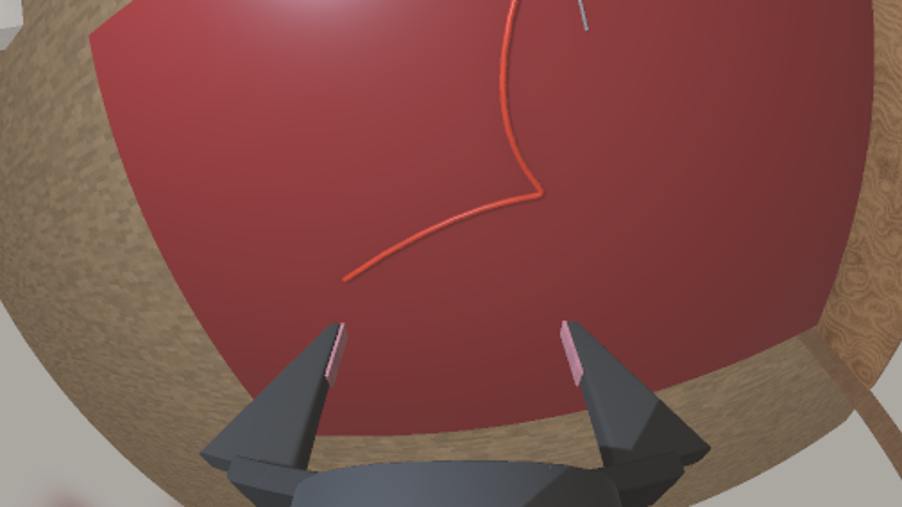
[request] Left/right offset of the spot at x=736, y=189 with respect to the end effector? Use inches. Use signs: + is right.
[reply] 12.9
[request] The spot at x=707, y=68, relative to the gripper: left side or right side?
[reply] right
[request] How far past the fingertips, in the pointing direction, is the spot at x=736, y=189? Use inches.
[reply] 9.8
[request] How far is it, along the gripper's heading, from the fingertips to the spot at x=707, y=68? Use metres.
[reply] 0.252
